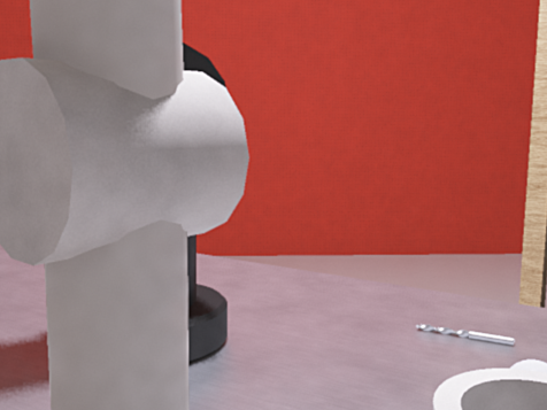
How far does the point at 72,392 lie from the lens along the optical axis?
236 millimetres

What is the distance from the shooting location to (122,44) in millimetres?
216

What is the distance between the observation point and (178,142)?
22.6 cm

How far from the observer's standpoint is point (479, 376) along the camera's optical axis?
0.33 m

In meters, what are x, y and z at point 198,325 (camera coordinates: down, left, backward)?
(0.092, 0.057, -0.460)

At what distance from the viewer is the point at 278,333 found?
1.722ft

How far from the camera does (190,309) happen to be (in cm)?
48.2

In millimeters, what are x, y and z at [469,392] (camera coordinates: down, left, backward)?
(101, -105, -316)

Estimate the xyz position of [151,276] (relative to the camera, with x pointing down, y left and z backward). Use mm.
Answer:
(27, 47, -233)

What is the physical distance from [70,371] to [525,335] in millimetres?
416

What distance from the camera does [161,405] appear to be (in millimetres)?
244

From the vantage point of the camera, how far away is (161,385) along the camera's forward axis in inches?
9.54

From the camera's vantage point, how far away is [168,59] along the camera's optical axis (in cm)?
23.0
